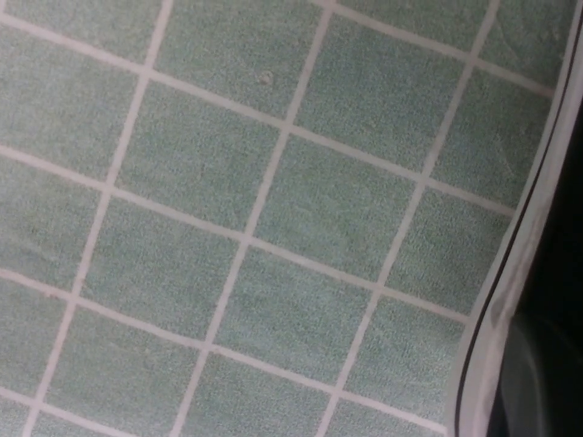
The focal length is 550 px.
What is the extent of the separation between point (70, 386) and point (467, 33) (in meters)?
0.181

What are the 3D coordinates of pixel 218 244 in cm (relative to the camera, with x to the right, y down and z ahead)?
(-2.5, 0.9, 19.0)

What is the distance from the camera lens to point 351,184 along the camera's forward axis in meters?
0.183

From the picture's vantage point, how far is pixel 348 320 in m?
0.188

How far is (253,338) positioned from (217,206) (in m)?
0.048

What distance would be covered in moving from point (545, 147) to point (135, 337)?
15.3 cm

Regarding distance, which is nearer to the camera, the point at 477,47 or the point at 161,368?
the point at 477,47

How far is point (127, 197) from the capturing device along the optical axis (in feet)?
0.627

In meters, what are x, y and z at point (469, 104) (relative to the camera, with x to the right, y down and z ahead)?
(0.058, -0.037, 0.177)

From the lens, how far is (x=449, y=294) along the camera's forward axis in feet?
0.608

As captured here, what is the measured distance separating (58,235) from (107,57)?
62 millimetres

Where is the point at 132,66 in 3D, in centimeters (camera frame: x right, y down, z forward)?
(-5.2, -5.0, 18.6)

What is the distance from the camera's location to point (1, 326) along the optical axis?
20.0cm

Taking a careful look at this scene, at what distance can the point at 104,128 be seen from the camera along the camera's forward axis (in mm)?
189

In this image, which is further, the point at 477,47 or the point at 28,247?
the point at 28,247

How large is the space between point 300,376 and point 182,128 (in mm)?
94

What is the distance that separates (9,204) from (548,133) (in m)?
0.181

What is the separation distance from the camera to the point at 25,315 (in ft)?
0.653

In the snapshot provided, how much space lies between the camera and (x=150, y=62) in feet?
0.608

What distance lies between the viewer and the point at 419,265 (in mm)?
185
